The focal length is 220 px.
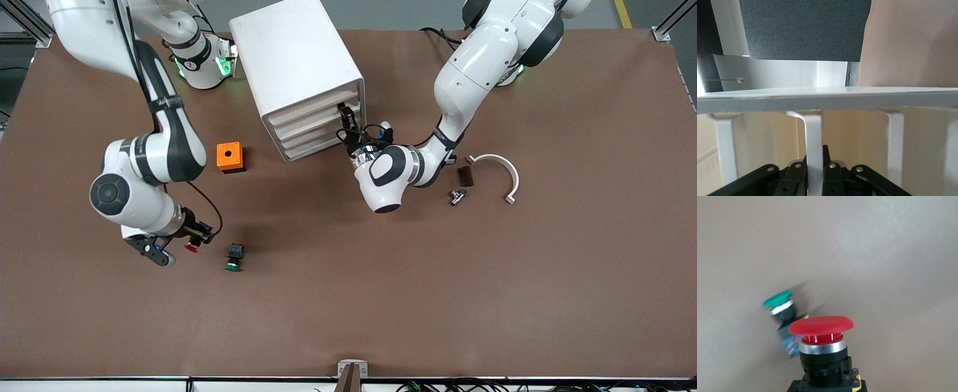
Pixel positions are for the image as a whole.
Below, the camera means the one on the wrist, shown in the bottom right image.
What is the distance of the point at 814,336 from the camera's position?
13.1 centimetres

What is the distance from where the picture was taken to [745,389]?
1.044 feet

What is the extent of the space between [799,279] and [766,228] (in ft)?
0.247

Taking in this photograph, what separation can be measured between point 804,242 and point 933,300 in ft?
0.610

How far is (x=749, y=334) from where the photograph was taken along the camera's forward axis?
308mm

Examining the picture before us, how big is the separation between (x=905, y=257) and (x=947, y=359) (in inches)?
6.16

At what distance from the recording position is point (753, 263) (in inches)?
11.64

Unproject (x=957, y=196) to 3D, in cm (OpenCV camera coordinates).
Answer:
(16.1, -12.0, 27.0)

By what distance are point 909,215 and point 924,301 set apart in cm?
11.2

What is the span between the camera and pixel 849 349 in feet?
0.990

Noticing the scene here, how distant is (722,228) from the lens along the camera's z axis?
0.292 meters

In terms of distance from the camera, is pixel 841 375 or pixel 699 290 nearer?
pixel 841 375

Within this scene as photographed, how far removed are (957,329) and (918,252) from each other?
11.9 cm

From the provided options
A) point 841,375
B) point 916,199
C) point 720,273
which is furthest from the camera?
point 720,273

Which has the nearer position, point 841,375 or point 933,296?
point 841,375

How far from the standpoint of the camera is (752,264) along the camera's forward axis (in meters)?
0.296

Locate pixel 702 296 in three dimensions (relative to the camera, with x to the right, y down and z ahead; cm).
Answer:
(-16.5, 0.4, 30.5)

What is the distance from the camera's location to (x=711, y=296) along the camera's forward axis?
304 millimetres

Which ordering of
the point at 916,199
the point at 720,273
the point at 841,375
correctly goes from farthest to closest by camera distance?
the point at 720,273
the point at 916,199
the point at 841,375

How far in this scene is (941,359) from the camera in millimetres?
296

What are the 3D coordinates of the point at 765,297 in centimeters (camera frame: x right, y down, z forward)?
(-8.1, 0.4, 30.0)

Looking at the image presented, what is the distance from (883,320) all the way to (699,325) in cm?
25.3

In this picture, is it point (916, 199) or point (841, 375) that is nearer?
point (841, 375)
